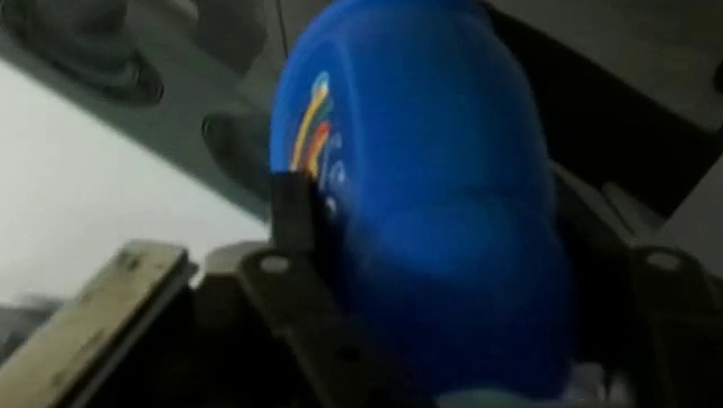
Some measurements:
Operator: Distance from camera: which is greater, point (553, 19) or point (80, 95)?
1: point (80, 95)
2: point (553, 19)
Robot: 2: point (553, 19)
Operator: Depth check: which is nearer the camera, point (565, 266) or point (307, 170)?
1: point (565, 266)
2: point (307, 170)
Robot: 1: point (565, 266)
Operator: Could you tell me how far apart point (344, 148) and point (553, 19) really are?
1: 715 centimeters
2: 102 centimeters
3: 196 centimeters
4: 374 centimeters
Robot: 2: 102 centimeters
